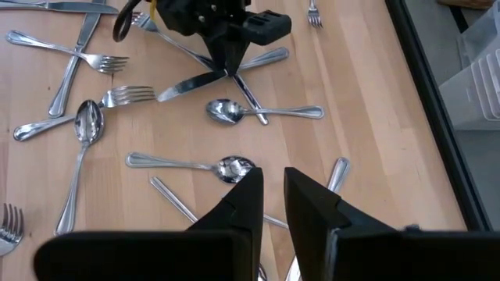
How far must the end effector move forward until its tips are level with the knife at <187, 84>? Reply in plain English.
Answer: Approx. 11.5 inches.
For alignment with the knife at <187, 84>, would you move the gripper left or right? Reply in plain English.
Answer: It's left for the knife at <187, 84>.
